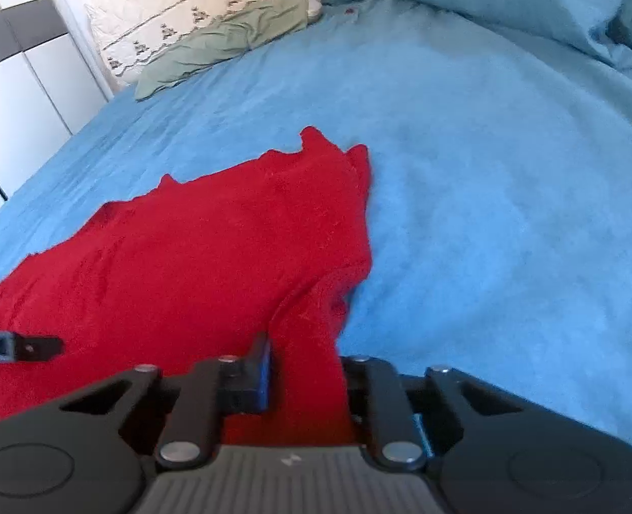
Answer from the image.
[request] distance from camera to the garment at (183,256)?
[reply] 7.7 in.
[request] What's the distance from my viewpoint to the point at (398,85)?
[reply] 12.3 in.
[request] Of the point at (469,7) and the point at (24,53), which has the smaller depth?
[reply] The point at (469,7).
